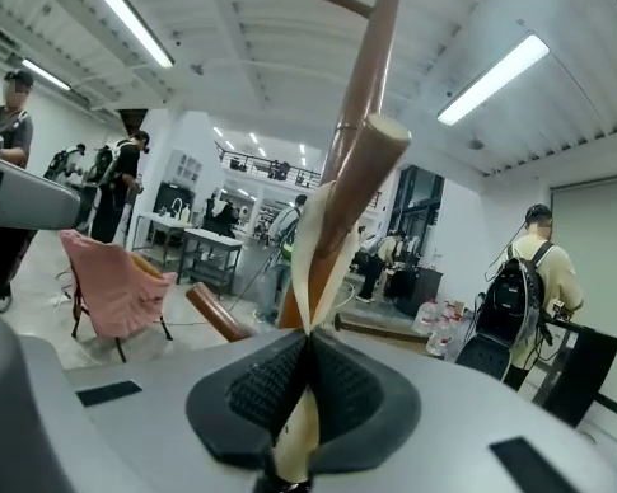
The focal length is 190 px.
Q1. How far back from the lens is the surface at [420, 278] in m? Digits only.
A1. 3.29

Q2. How far back from the lens is the surface at [325, 94] in m? Digits only.
A2. 2.40

Q3. How far back from the lens is the surface at [219, 264] in m? Digits only.
A3. 3.17

Q4. How far back from the lens is the surface at [202, 268] in m? Digits only.
A4. 3.12

